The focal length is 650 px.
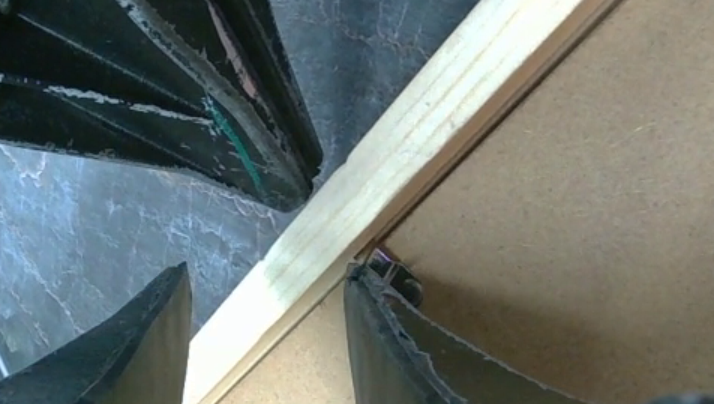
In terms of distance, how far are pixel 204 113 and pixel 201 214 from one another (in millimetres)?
80

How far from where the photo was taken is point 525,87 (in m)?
0.13

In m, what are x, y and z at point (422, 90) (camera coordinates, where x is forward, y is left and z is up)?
(0.131, -0.012, 0.022)

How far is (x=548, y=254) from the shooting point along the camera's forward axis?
0.420 feet

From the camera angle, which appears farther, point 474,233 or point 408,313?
point 474,233

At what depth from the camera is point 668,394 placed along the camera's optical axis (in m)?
0.12

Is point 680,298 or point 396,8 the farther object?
point 396,8

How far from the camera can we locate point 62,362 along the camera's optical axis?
84 millimetres

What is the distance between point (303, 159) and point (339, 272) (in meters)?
0.03

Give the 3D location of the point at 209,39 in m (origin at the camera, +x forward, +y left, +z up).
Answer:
(0.112, 0.026, 0.029)

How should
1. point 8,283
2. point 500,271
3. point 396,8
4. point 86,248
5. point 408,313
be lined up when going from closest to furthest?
point 408,313, point 500,271, point 396,8, point 86,248, point 8,283

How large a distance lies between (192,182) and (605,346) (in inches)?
5.35

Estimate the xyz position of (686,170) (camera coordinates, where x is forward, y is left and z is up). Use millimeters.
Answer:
(114, -53, 5)

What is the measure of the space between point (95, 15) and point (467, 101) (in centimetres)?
7.1

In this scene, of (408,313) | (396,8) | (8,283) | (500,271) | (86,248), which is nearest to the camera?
(408,313)

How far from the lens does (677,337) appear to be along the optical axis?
0.379 ft

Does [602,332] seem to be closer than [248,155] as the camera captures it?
Yes

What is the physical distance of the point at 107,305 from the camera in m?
0.25

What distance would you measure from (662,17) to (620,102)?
1.5 cm

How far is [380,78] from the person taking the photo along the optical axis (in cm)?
16.2

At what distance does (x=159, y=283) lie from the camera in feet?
0.41

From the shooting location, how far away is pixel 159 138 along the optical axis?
146mm

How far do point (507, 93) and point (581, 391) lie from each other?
57 mm
